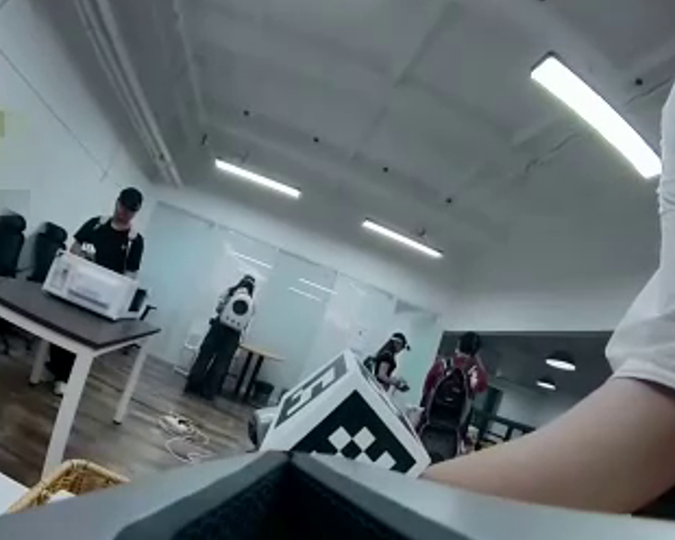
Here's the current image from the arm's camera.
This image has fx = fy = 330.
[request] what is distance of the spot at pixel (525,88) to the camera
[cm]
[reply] 261
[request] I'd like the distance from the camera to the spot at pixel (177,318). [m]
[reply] 4.24
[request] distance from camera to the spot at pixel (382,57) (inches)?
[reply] 112
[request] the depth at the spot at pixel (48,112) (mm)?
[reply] 2069
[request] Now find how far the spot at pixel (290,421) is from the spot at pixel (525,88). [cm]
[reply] 342
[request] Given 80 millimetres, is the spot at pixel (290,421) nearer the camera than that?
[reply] no
